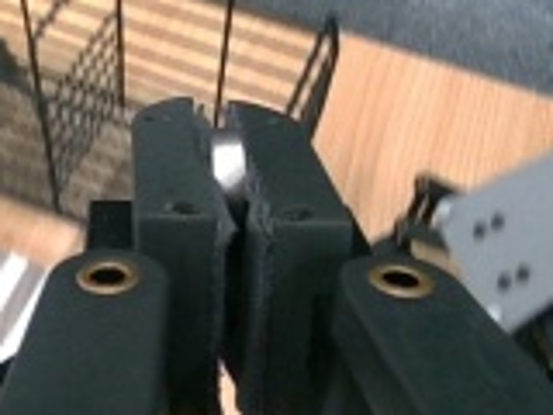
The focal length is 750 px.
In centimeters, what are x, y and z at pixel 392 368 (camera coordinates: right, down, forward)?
(0.9, 1.4, 6.7)

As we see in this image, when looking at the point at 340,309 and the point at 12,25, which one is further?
the point at 12,25

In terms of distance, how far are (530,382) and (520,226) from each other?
0.220 metres

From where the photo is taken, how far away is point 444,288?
7.8cm

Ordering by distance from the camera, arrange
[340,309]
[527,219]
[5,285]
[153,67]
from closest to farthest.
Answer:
[340,309]
[527,219]
[5,285]
[153,67]

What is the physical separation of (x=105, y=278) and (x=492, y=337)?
3.7cm

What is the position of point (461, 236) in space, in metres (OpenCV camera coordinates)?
(0.066, 0.010, 0.289)

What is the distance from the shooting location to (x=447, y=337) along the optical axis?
70 mm

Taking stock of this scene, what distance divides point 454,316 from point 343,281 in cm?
1.1

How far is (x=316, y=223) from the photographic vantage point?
86mm

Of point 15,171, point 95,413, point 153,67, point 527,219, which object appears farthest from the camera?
point 153,67

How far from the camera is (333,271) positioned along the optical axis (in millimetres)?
88

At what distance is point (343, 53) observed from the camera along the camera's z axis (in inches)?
19.44

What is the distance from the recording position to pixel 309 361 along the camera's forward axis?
9.1cm

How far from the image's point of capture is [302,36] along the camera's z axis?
1.618ft

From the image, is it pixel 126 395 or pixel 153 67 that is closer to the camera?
pixel 126 395

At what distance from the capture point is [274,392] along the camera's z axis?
0.303ft

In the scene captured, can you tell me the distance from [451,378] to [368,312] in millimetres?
11

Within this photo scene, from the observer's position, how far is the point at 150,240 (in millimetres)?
84

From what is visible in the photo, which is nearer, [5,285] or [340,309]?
[340,309]

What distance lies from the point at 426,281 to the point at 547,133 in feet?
1.398

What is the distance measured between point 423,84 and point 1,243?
0.276m

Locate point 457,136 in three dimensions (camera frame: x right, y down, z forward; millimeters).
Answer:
(106, -43, 468)
